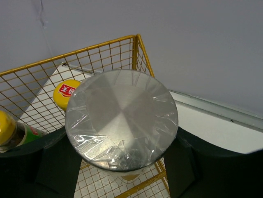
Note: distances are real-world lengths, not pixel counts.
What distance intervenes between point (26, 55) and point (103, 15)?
22.8 cm

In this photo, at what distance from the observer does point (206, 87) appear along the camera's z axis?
392mm

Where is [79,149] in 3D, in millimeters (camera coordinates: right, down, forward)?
(-27, 26, 87)

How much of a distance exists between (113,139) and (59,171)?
36 millimetres

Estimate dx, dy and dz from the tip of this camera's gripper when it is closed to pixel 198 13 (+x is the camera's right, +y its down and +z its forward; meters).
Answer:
(0.115, -0.157, 0.103)

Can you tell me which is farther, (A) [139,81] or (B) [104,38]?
(B) [104,38]

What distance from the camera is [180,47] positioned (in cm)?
32.3

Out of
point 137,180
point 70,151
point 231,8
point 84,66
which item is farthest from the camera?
point 84,66

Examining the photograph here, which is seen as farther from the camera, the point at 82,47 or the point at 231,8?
the point at 82,47

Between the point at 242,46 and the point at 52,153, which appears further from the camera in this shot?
the point at 242,46

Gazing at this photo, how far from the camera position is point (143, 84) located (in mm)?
111

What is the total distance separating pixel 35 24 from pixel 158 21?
0.31 meters

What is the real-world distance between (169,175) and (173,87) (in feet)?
1.15

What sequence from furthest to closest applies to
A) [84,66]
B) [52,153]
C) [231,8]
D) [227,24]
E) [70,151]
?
[84,66], [227,24], [231,8], [70,151], [52,153]

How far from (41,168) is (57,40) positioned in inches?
17.88

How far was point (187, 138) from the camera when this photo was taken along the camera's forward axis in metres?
0.09

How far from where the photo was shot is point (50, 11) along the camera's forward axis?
0.37 meters

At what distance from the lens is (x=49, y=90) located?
438 millimetres

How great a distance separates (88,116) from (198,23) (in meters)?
0.26

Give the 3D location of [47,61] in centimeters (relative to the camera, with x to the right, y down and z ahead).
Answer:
(-8.9, -4.3, 17.2)

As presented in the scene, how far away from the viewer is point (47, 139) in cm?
8.9

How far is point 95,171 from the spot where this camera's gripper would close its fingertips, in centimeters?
22.9

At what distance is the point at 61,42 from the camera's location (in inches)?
17.63

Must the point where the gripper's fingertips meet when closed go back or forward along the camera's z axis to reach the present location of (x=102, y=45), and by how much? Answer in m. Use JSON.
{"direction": "forward", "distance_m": 0.035}

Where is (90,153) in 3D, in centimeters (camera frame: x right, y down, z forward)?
(-2.1, 2.8, 8.6)

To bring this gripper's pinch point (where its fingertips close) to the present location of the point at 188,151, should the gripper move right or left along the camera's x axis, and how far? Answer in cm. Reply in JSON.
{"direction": "right", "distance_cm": 3.3}

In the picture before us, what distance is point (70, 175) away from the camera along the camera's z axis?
0.11 meters
